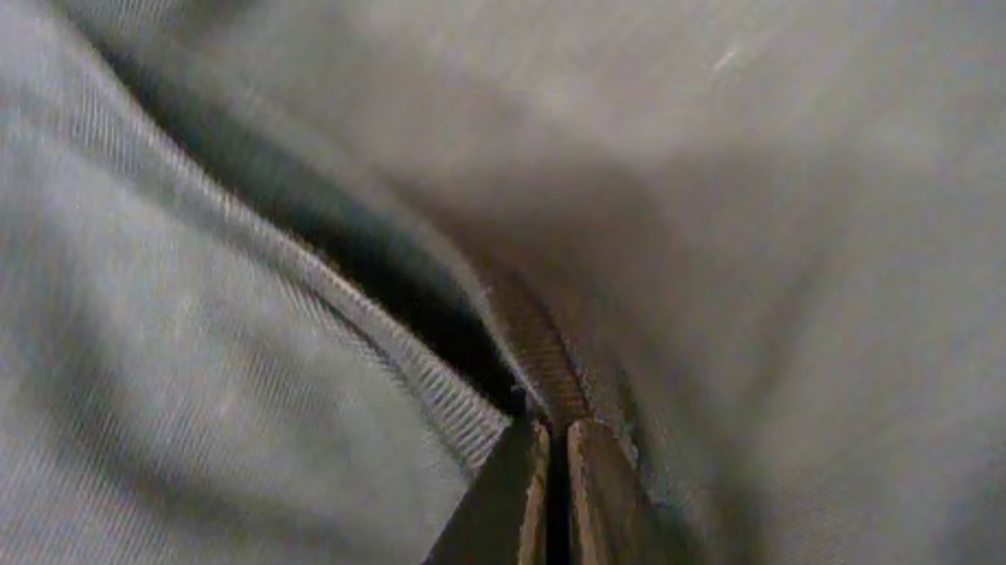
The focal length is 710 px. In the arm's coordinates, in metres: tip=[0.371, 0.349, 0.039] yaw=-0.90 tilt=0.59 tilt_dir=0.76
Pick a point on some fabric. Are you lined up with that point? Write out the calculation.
Fabric: pixel (796, 68)
Spot straight below the gripper: (568, 414)
Error right in the image ≈ 0.047 m
Error up in the image ≈ 0.069 m
Image right, in the arm's axes = (cos(yaw), sin(yaw)) = (cos(-0.90), sin(-0.90)) = (0.622, -0.783)
Image up, in the arm's axes = (-sin(yaw), cos(yaw)) = (0.783, 0.622)
Move = error right × image right + error up × image up = 0.047 × (0.622, -0.783) + 0.069 × (0.783, 0.622) = (0.083, 0.006) m
New position = tip + move = (0.371, 0.349) + (0.083, 0.006) = (0.454, 0.355) m
Length of the move = √(0.083² + 0.006²) = 0.083 m
Lined up (within 0.02 m)? 0.083 ≥ 0.02, so no
